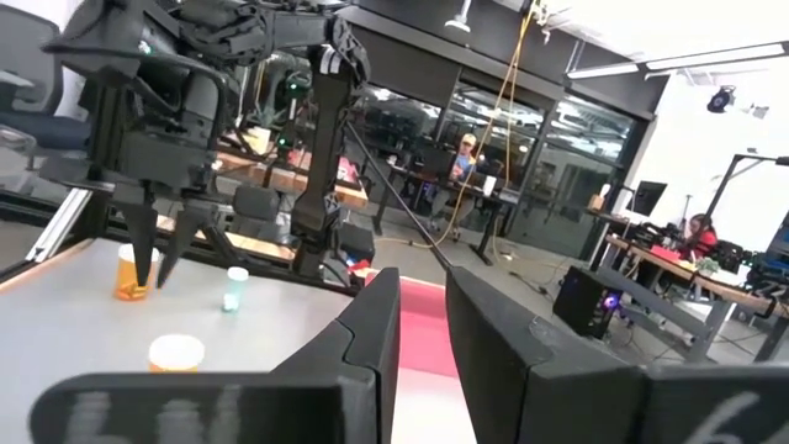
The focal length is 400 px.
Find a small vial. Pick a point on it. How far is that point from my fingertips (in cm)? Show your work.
Where the fingertips would meet: at (435, 291), depth: about 10.9 cm
Small vial: at (231, 300), depth: about 63.1 cm
Forward = object depth - fingertip depth = 63.1 - 10.9 = 52.2 cm
Right of the fingertips: about -27.0 cm
Down from the fingertips: about 10.3 cm
Straight-line distance = sqrt(forward^2 + right^2 + down^2) = sqrt(52.2^2 + (-27.0)^2 + 10.3^2) = 59.7 cm
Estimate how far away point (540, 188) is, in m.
4.231
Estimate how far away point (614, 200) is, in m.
3.670
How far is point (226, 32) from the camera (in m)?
0.364
